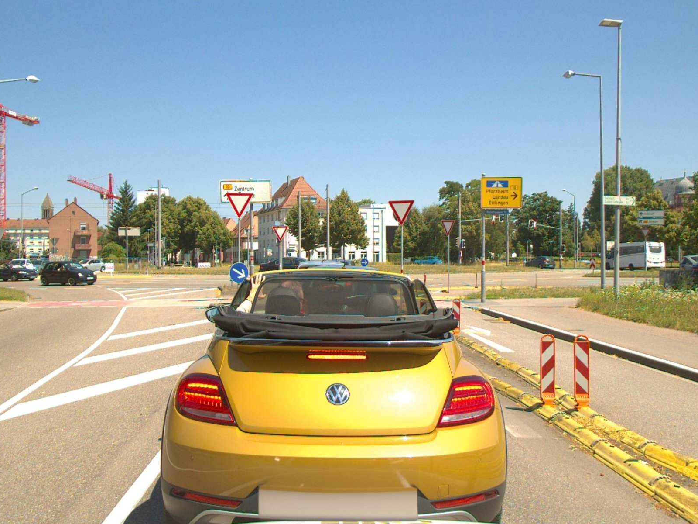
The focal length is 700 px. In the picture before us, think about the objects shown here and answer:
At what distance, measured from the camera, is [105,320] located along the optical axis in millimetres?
18803

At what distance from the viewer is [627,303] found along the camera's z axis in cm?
1814

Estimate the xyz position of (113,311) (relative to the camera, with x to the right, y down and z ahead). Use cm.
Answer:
(-743, 148, 2209)

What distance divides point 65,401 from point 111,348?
498 centimetres

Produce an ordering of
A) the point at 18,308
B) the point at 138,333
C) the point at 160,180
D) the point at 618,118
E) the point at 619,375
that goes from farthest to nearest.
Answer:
1. the point at 160,180
2. the point at 18,308
3. the point at 618,118
4. the point at 138,333
5. the point at 619,375

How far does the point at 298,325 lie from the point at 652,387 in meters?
6.68

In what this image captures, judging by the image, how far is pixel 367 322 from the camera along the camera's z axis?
3797 millimetres

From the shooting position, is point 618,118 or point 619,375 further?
point 618,118

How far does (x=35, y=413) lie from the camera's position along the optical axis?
283 inches

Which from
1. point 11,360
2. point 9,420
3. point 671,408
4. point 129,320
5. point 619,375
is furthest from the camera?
point 129,320

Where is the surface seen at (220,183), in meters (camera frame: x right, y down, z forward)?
(-4.63, -2.69, 25.25)

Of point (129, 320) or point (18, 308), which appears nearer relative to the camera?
point (129, 320)

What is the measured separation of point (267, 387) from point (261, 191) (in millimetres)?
22510

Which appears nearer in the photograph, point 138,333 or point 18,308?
point 138,333

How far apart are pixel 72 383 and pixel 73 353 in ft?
10.9

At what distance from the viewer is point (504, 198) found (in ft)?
84.7

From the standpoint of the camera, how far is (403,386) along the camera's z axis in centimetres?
332

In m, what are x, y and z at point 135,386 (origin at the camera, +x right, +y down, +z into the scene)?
(-2.62, 1.45, 8.58)

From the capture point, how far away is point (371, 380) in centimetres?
337

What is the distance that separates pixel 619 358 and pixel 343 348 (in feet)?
30.6

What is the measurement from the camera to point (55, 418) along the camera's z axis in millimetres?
6890

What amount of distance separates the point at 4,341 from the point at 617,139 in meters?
17.2

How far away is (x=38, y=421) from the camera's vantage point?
6842mm
